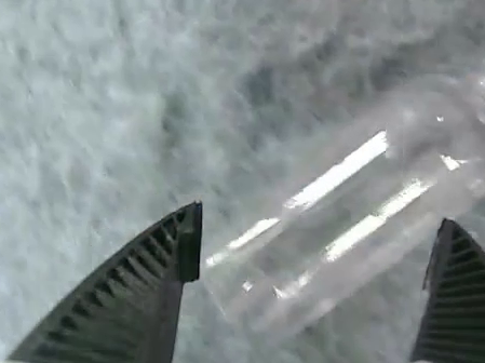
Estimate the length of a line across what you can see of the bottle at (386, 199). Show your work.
True span ≈ 4.7 cm
Endpoints: (336, 135), (420, 242)
Apparent span = √((420 - 336)² + (242 - 135)²) = 136 px
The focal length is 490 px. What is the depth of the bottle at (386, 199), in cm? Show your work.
Depth = focal length · true span / apparent span = 490 · 4.7 / 136 = 16.9 cm
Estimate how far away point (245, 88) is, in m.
0.192
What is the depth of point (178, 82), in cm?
20.2
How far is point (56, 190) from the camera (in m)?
0.222
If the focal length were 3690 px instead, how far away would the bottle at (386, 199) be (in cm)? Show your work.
Depth = focal length · true span / apparent span = 3690 · 4.7 / 136 = 127.5 cm
